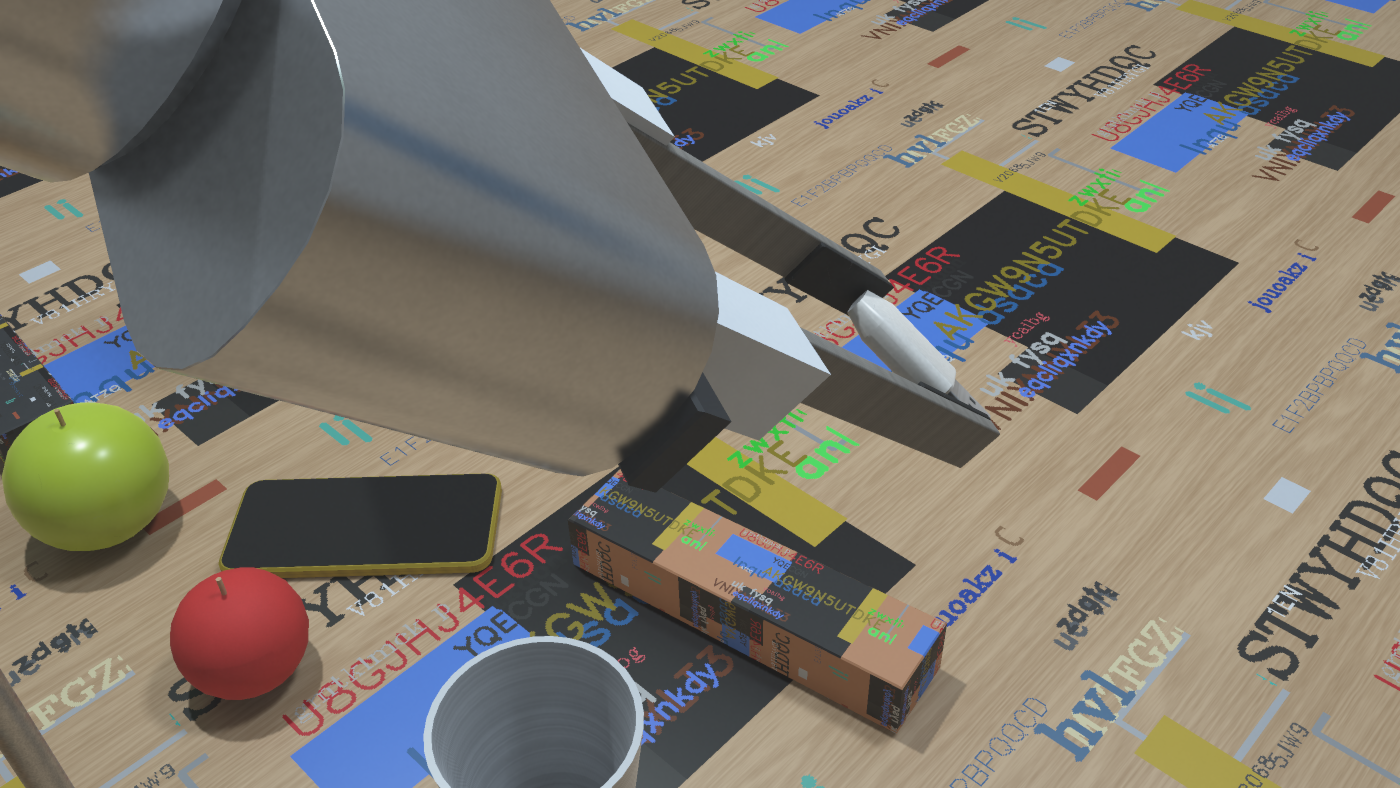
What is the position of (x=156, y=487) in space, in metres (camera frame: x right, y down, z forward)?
(-0.291, 0.050, 0.680)

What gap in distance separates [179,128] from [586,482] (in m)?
0.608

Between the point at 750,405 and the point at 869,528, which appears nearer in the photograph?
the point at 750,405

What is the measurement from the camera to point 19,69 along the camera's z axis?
111 mm

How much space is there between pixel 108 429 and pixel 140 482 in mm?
32

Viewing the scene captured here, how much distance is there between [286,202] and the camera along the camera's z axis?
107 millimetres

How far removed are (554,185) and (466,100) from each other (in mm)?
12

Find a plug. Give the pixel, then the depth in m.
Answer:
[905,347], 0.257 m

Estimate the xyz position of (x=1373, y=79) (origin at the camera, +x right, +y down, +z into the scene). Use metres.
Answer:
(0.565, -0.264, 1.066)

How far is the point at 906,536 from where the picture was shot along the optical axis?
0.688 metres

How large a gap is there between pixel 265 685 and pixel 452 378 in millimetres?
526

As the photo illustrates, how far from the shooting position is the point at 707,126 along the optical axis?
40.75 inches

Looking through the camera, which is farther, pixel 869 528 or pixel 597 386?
pixel 869 528

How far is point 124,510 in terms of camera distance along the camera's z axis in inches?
26.14

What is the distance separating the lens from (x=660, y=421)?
0.144 metres

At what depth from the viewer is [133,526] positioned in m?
0.675

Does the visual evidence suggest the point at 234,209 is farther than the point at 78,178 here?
No

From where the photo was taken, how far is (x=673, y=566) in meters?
0.629
